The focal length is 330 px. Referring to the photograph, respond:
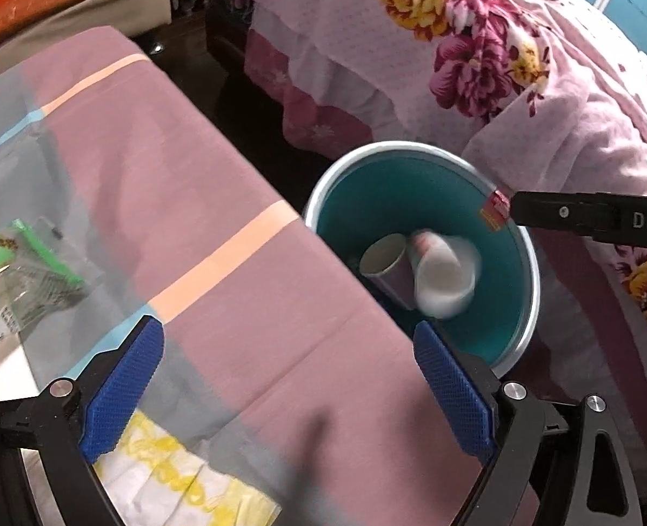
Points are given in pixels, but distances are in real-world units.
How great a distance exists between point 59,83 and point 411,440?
37.8 cm

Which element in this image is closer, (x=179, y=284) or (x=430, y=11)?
(x=179, y=284)

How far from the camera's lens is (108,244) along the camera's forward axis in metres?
0.157

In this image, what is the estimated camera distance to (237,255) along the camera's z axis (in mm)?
173

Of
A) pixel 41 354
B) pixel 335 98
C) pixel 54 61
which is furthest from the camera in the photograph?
pixel 335 98

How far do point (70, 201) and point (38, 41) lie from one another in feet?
2.897

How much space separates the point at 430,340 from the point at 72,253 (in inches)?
7.27

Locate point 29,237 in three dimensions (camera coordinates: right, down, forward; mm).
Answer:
(-172, -11, 139)

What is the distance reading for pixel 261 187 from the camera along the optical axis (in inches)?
7.61

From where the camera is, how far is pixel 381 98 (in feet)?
1.361

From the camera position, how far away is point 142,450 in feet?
0.393

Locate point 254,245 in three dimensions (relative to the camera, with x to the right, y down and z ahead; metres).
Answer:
(-0.037, -0.010, 0.177)

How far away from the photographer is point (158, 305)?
0.153 meters

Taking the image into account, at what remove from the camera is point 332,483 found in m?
0.138

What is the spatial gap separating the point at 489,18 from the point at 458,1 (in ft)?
0.129

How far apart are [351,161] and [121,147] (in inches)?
7.38

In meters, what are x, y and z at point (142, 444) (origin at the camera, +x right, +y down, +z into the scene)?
(-0.080, 0.087, 0.121)

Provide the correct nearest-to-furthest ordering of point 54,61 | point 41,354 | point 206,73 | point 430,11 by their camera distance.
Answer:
point 41,354 → point 54,61 → point 430,11 → point 206,73

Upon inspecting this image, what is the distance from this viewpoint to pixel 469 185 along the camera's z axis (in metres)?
0.321

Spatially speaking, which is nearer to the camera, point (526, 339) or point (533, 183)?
point (526, 339)

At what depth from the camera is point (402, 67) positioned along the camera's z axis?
0.356 metres

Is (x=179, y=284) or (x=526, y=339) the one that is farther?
(x=526, y=339)

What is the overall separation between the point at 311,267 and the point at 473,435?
4.95 inches
